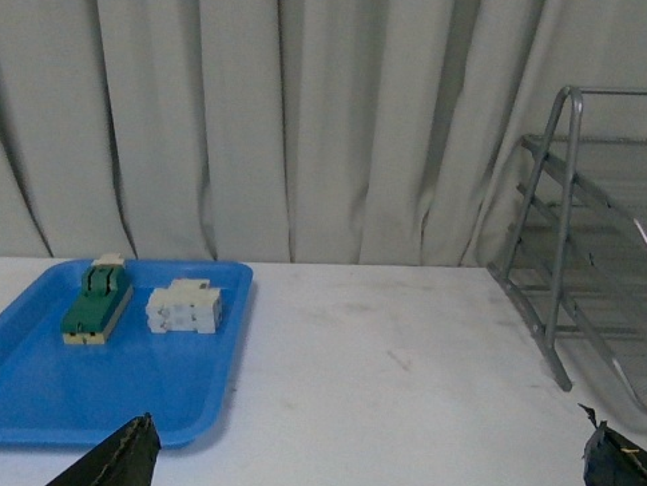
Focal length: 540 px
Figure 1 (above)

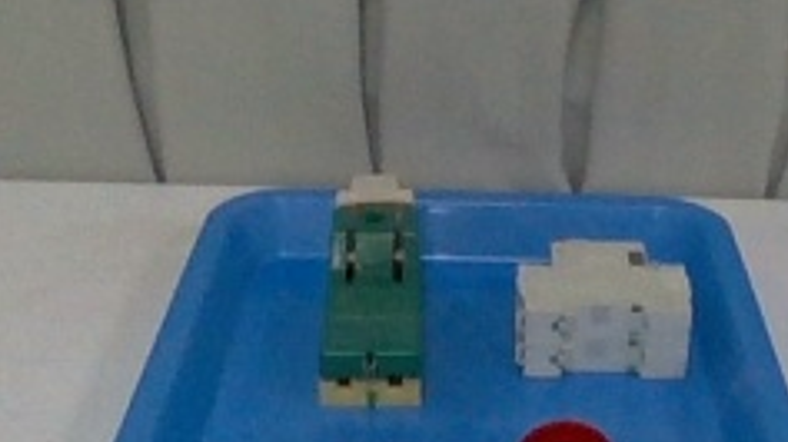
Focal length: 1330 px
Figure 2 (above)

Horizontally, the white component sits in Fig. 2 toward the right.
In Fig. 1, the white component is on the left.
